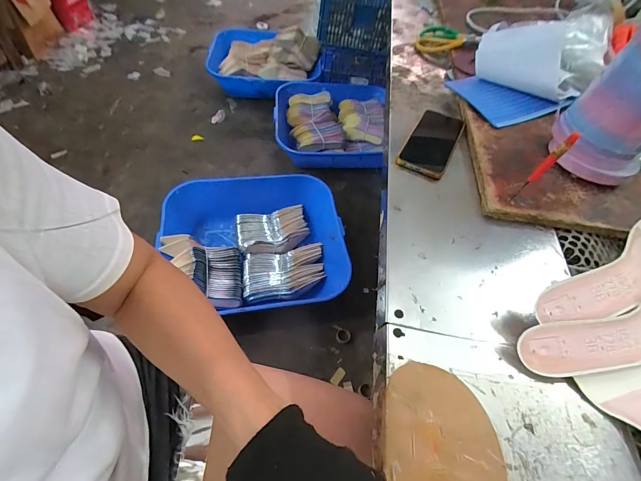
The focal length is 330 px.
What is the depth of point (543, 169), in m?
0.403
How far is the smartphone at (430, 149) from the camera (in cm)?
54.5
